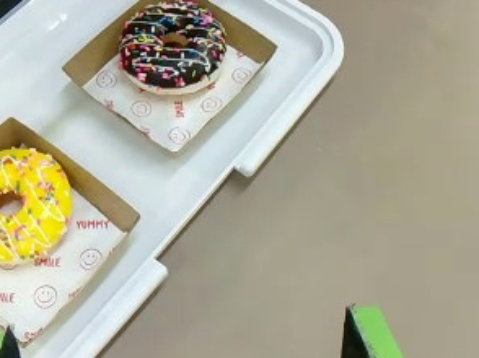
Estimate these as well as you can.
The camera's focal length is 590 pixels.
To reach the dark sprinkled donut near x=171, y=44, the yellow donut near x=8, y=176 would have to move horizontally in the image, toward the right.
Considering only the image's vertical axis, the way the yellow donut near x=8, y=176 lies from the dark sprinkled donut near x=171, y=44 is down.
